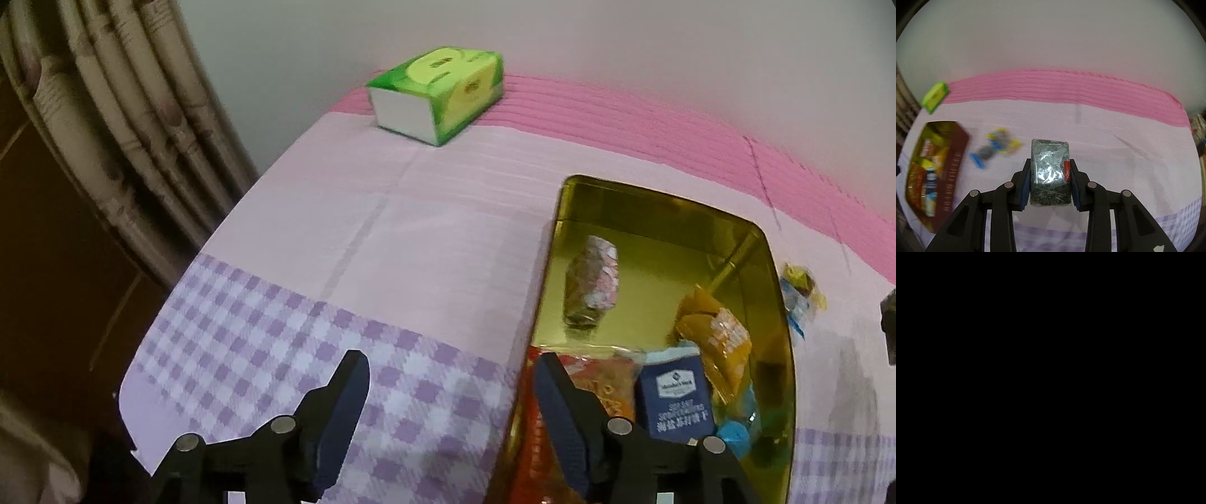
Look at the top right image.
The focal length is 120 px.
Could you estimate how far the gold tin at (954, 164) is from the camera? Approx. 165mm.
Could you estimate how far point (1136, 109) is from the camera? Approx. 245mm.
Could you estimate how far point (952, 142) is from the camera? Approx. 165mm.
Could you estimate how far point (966, 202) is from the camera? Approx. 53mm.
Could you estimate how far point (955, 99) is from the camera? Approx. 308mm.
Could you estimate how far point (1044, 86) is from the camera? Approx. 296mm.
